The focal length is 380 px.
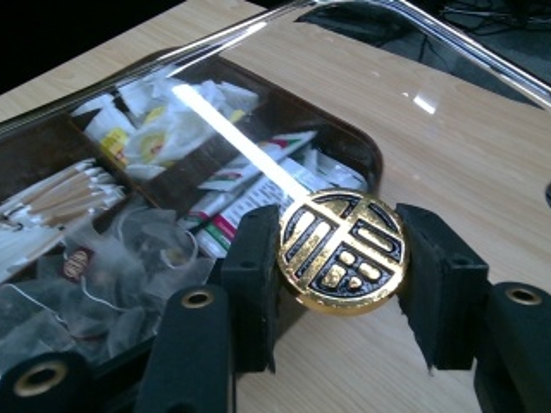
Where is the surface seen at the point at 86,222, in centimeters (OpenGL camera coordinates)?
(-11.9, -1.0, -24.6)

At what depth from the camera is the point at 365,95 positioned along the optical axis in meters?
0.369

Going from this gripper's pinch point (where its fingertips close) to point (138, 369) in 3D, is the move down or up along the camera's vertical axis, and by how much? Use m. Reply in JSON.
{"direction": "down", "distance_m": 0.021}

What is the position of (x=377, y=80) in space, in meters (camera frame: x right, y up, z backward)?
(0.107, 0.132, -0.382)

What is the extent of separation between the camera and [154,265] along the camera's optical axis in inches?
8.49

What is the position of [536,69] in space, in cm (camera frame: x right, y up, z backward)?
(100.5, 52.8, -135.9)

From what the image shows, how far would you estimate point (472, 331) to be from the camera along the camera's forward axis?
70 mm

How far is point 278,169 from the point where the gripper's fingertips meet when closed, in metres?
0.142

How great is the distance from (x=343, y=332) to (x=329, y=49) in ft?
1.081

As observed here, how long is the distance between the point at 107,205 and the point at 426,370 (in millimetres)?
223

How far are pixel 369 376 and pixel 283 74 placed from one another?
1.037 feet

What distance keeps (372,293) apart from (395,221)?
2.0cm

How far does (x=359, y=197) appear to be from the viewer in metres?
0.098

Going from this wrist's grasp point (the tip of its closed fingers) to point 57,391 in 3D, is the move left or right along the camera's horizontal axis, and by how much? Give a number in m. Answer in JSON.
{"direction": "left", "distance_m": 0.047}

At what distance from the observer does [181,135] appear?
0.978 ft

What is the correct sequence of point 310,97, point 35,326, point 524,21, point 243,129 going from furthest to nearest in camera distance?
point 524,21 > point 310,97 > point 243,129 > point 35,326

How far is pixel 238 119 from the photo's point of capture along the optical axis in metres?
0.300

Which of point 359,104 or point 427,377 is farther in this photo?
point 359,104

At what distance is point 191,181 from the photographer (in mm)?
271

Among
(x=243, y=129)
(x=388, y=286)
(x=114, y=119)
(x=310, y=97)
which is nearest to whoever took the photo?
(x=388, y=286)

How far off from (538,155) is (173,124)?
0.972ft

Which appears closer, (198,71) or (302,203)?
(302,203)

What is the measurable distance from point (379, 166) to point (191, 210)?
0.122 metres

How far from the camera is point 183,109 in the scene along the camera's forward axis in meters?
0.304

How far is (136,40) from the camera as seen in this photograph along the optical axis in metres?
0.504

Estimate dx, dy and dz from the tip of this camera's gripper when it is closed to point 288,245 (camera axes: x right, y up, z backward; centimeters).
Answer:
(-1.4, -0.3, 1.8)

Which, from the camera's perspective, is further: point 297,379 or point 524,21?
point 524,21
